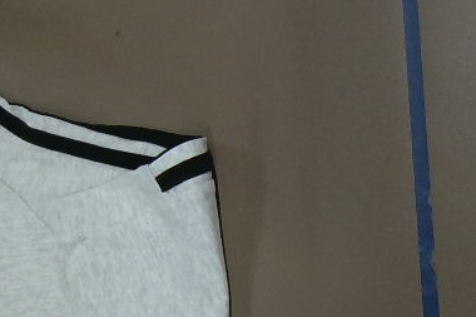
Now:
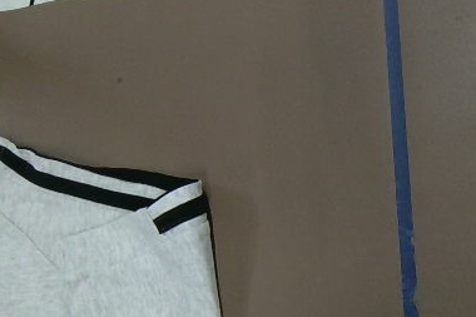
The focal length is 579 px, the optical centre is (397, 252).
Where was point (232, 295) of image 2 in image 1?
[238, 258]
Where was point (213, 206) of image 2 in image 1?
[218, 164]
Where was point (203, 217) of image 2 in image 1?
[208, 175]
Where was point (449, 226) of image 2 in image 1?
[468, 185]
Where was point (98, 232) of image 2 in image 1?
[95, 192]
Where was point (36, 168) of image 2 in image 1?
[30, 125]
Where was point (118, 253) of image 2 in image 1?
[117, 214]
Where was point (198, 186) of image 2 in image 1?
[203, 142]
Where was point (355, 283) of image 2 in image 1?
[369, 246]
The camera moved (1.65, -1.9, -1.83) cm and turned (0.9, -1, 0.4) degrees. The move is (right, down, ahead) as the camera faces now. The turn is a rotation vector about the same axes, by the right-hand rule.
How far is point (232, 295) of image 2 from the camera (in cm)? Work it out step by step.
Match in image 1: (238, 258)
Lens distortion: small
With the camera's turn undone = (238, 258) rotated by (-0.9, 1, -0.4) degrees = (249, 268)
Disparity in y = 268 - 295 = -27 px
Pixels from centre = 268 - 252 = 16 px
Depth = (focal length * move down - pixels from centre * move ahead) / disparity = (579 * (-1.9) - 16 * (-1.83)) / (-27) = (-1100.1 - (-29.28)) / (-27) = -1070.82 / (-27) = 39.7 cm
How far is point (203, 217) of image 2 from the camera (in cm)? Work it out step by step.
Match in image 1: (208, 175)
Lens distortion: small
With the camera's turn undone = (208, 175) rotated by (-0.9, 1, -0.4) degrees = (219, 186)
Disparity in y = 186 - 217 = -31 px
Pixels from centre = 186 - 252 = -66 px
Depth = (focal length * move down - pixels from centre * move ahead) / disparity = (579 * (-1.9) - (-66) * (-1.83)) / (-31) = (-1100.1 - 120.78) / (-31) = -1220.88 / (-31) = 39.4 cm
